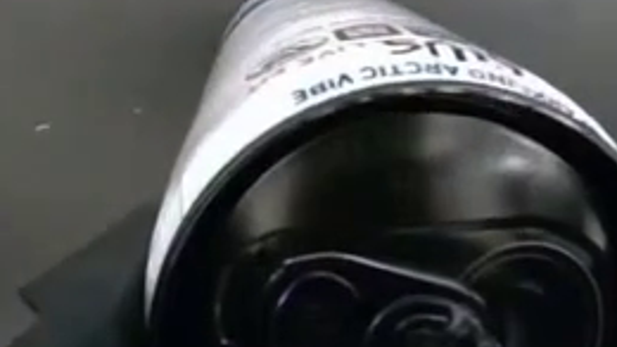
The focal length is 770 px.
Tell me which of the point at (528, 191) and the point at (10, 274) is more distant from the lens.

the point at (10, 274)

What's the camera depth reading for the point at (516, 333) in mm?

about 85 millimeters

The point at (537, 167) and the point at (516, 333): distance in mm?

about 18 millimeters

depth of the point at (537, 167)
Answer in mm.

about 84 millimeters

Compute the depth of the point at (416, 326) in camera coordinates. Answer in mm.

about 85 millimeters

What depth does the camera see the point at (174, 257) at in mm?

about 83 millimeters

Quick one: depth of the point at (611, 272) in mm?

about 82 millimeters

